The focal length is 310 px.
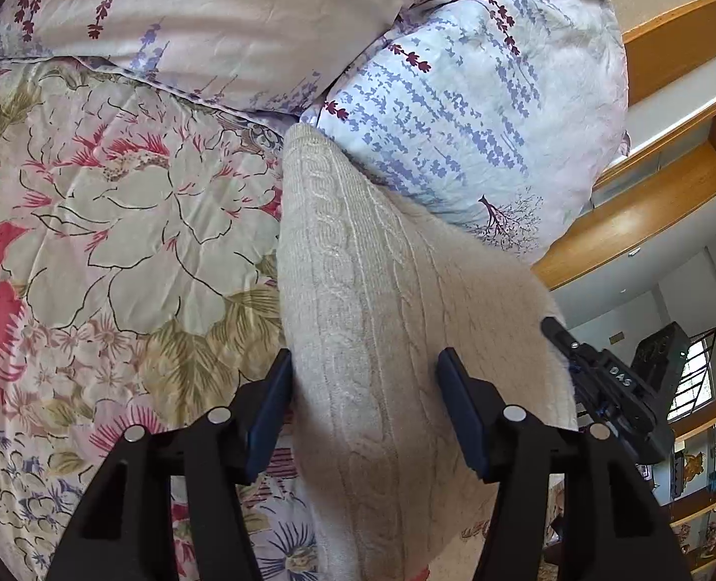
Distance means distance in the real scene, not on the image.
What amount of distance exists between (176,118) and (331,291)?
0.449ft

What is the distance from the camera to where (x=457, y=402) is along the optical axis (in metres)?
0.095

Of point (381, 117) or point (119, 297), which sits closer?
point (119, 297)

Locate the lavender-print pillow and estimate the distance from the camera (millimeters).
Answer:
(470, 120), 199 millimeters

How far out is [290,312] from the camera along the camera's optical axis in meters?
0.119

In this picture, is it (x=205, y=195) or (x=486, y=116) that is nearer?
(x=205, y=195)

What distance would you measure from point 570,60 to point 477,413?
321 mm

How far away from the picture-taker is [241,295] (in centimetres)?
13.0

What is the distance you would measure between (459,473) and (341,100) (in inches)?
9.02

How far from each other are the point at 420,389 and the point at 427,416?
0.011m

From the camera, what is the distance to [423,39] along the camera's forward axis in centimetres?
15.7

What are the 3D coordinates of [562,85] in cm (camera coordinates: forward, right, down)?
(19.3, 19.4, -19.5)

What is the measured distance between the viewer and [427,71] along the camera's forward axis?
16.9cm

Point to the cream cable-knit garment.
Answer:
(371, 314)

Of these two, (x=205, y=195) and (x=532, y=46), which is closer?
(x=205, y=195)

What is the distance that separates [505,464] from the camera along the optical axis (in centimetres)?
6.2

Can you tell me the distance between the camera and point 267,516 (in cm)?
9.1

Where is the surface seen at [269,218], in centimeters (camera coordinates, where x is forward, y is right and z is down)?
(15.6, -4.8, -3.8)

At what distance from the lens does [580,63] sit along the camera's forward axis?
0.588 ft

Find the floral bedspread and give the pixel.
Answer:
(96, 215)
